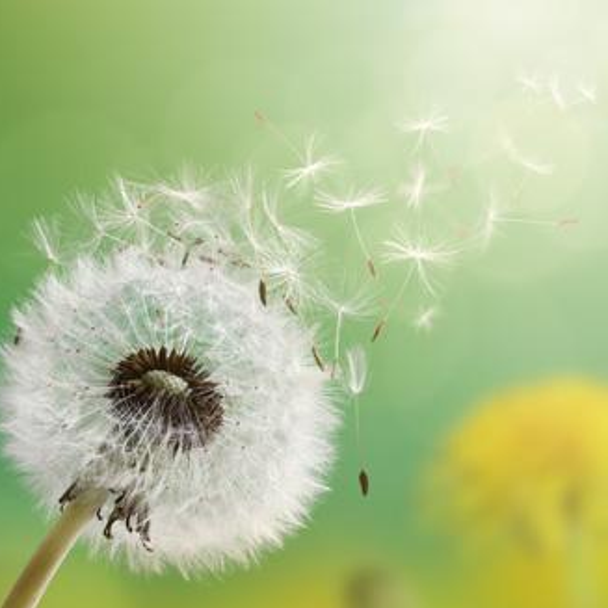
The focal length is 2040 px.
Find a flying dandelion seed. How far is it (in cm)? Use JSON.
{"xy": [352, 212], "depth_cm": 27.0}
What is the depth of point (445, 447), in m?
0.27
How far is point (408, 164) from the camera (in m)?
0.27
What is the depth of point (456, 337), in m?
0.27
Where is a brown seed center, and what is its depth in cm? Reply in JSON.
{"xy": [166, 398], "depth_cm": 24.6}
